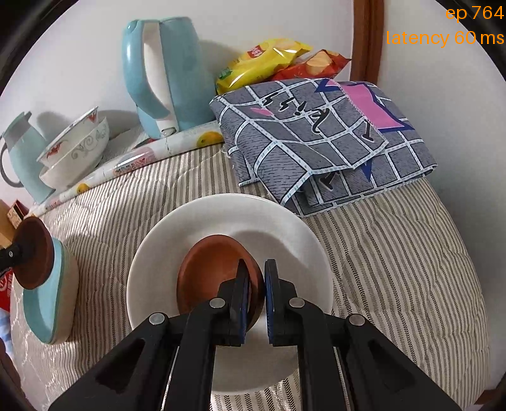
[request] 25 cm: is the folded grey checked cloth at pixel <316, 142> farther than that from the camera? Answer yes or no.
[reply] No
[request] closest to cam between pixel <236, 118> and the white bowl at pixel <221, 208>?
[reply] The white bowl at pixel <221, 208>
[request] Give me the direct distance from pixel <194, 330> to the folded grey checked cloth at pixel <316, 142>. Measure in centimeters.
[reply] Approximately 19.4 cm
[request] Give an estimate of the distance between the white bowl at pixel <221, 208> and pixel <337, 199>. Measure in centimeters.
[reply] Approximately 12.0 cm
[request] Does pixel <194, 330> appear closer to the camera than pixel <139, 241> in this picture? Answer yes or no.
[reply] Yes
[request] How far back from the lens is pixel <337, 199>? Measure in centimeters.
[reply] Approximately 18.6 cm
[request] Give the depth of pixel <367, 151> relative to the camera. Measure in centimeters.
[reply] Approximately 18.7 cm
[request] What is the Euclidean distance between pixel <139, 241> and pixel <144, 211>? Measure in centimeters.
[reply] Approximately 4.3 cm
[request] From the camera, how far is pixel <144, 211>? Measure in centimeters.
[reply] Approximately 20.7 cm
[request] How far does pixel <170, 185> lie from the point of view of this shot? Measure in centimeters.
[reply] Approximately 22.5 cm
